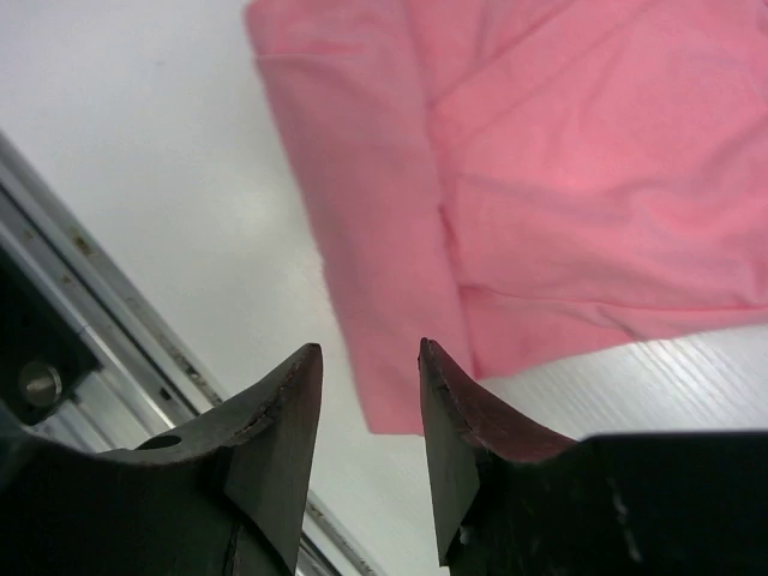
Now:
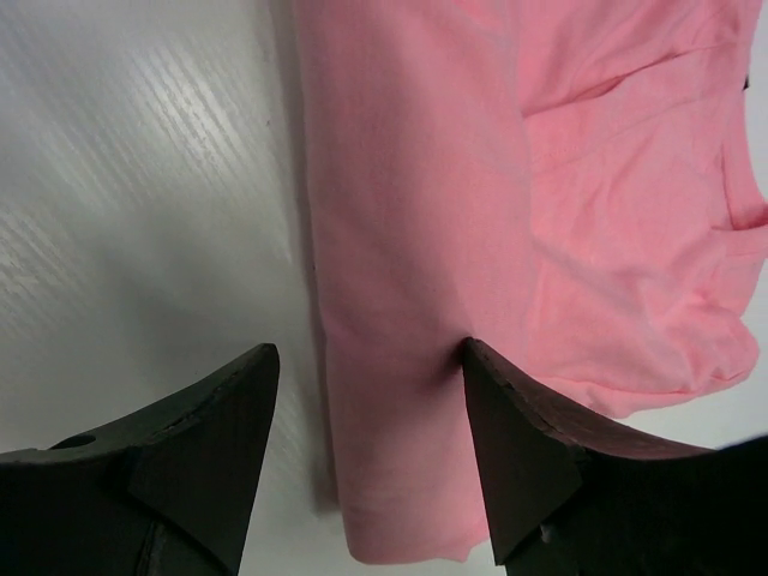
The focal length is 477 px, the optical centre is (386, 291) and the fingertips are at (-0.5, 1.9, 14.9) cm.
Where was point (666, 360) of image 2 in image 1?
[695, 271]
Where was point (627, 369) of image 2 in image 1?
[634, 284]
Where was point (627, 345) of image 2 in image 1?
[614, 259]
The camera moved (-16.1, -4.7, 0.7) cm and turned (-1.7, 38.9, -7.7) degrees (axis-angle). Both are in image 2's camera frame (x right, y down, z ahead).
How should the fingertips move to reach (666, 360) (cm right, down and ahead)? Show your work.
Match in image 1: (695, 271)
Lens distortion: small
Without the rotation = (695, 271) rotated by (1.7, -38.9, 7.7) degrees = (338, 275)
Shift in x = 338 - 666 = -328 px
Pixels from centre = 338 - 386 = -48 px
Depth = (focal length · move right - pixels from centre · move ahead) / shift = (477 · (-16.1) - (-48) · 0.7) / (-328) = (-7679.7 - (-33.6)) / (-328) = -7646.1 / (-328) = 23.3 cm
Right of the camera ≈ 13.9 cm
Down from the camera ≈ 3.4 cm
Offset = (right, down, depth) - fingertips = (13.9, 3.4, 23.3) - (-0.5, 1.9, 14.9) = (14.4, 1.5, 8.4) cm
Between the fingers? no
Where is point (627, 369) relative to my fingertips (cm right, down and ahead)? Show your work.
Match in image 1: (634, 284)
Lens distortion: small
Without the rotation = (634, 284) rotated by (1.7, -38.9, 7.7) degrees = (290, 280)
Shift in x = 290 - 627 = -337 px
Pixels from centre = 290 - 386 = -96 px
Depth = (focal length · move right - pixels from centre · move ahead) / shift = (477 · (-16.1) - (-96) · 0.7) / (-337) = (-7679.7 - (-67.2)) / (-337) = -7612.5 / (-337) = 22.6 cm
Right of the camera = (x - centre x) · depth / focal length = (627 - 386) · 22.6 / 477 = 11.4 cm
Down from the camera = (y - centre y) · depth / focal length = (369 - 291) · 22.6 / 477 = 3.7 cm
Offset = (right, down, depth) - fingertips = (11.4, 3.7, 22.6) - (-0.5, 1.9, 14.9) = (11.9, 1.8, 7.7) cm
Between the fingers? no
